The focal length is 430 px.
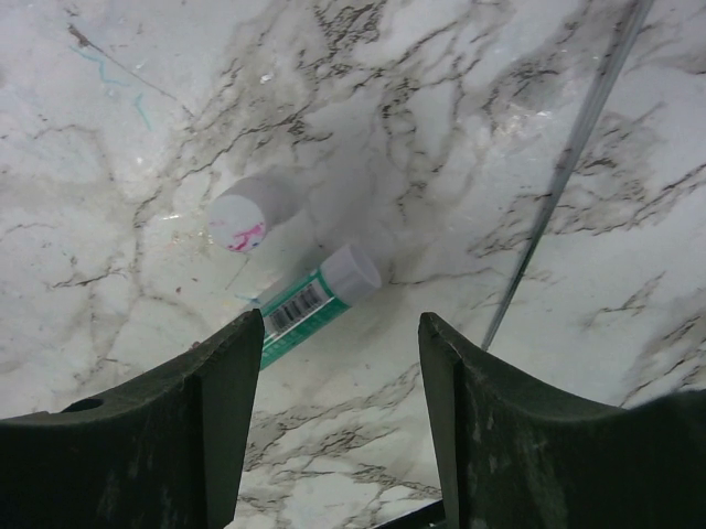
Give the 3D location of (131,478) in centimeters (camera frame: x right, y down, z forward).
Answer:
(-3.4, 3.2, 6.5)

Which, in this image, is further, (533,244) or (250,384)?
(533,244)

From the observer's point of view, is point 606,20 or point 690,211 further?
point 690,211

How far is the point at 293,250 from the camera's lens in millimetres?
164

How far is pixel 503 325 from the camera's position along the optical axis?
0.577ft

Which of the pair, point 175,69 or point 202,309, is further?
point 202,309

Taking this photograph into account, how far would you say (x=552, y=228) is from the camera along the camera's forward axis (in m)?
0.157

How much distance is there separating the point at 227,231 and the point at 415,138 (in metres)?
0.069

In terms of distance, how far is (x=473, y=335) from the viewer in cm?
17.8

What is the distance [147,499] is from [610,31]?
0.167 m

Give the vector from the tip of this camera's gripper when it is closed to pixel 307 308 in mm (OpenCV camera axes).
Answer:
(-12, -5, 5)

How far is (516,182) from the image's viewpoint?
5.92 inches

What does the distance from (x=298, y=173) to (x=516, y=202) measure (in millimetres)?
78

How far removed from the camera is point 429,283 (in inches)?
6.64

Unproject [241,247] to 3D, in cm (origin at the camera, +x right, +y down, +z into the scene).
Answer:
(-3.8, -0.7, 14.2)

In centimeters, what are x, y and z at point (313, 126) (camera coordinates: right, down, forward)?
(-1.4, -4.7, 14.5)

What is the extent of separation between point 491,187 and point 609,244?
5.1 centimetres

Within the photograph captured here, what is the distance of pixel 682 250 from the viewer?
159 mm

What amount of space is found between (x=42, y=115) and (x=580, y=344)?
8.66 inches

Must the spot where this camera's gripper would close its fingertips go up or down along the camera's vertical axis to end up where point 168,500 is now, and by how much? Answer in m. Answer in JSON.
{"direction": "down", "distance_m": 0.022}

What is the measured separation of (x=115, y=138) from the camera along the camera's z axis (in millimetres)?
148

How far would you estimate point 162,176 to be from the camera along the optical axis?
154 mm

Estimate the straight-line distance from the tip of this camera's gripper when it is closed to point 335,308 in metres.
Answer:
0.007

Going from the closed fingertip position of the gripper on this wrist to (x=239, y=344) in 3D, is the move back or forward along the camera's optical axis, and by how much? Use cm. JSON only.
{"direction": "back", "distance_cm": 2.8}
